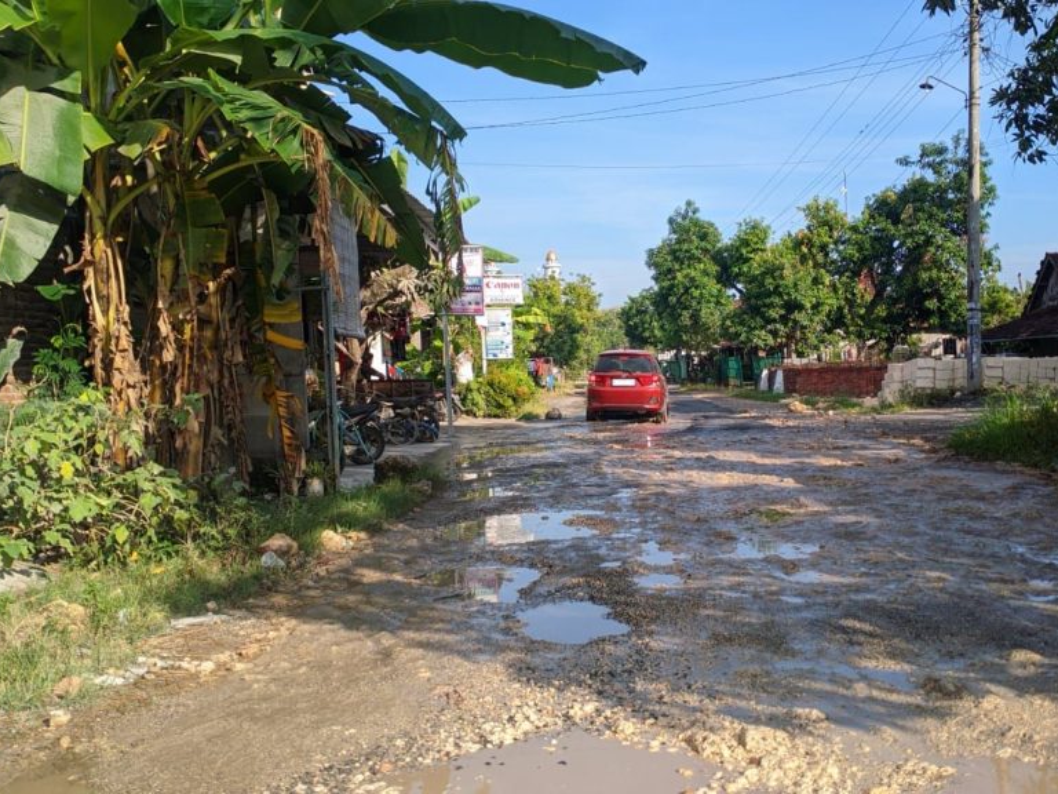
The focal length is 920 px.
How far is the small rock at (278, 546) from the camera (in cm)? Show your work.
Opposite edges: (261, 543), (298, 550)
Actual size ≈ 29.0 cm
Size in the image = √((298 − 261)² + (550 − 543)²) = 38 px
Distance from the camera = focal length × actual size / size in the image = 920 × 29.0 / 38 = 702.1 cm
